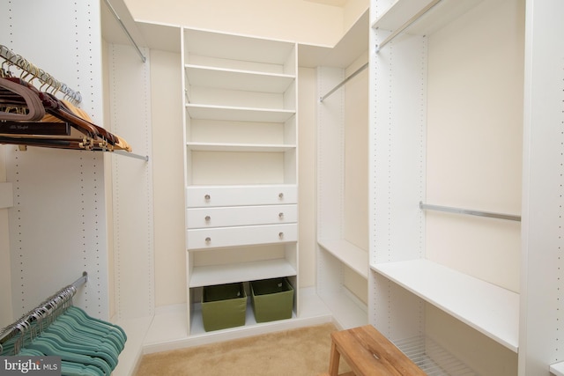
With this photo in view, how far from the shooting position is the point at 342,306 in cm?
220

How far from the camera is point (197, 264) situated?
2150mm

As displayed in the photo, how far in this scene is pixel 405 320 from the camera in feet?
5.03

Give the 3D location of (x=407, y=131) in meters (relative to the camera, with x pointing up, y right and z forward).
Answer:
(0.35, 0.79, 1.51)

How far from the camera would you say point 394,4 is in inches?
48.4

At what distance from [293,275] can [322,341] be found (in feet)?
1.67

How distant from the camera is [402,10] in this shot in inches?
50.8

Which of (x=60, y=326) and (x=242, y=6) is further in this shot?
(x=242, y=6)

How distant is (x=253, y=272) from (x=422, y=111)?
5.65 ft

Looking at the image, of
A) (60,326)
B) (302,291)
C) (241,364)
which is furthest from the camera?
(302,291)

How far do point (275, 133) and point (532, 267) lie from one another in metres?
1.90

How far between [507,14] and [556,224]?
99cm

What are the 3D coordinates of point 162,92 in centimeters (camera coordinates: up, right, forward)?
(82, -102, 206)

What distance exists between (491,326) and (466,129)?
97 centimetres

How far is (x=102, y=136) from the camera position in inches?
36.5

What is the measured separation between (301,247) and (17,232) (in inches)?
76.7

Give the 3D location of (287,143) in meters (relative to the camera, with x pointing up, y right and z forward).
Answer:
(0.39, 0.05, 2.14)

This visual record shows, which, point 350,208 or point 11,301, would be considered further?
point 350,208

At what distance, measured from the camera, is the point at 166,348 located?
174 cm

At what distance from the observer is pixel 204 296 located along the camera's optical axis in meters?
2.05

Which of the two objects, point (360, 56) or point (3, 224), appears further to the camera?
point (360, 56)

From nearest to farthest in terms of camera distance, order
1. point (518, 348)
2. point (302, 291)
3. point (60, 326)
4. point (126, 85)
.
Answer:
1. point (518, 348)
2. point (60, 326)
3. point (126, 85)
4. point (302, 291)

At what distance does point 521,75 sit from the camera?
107 cm
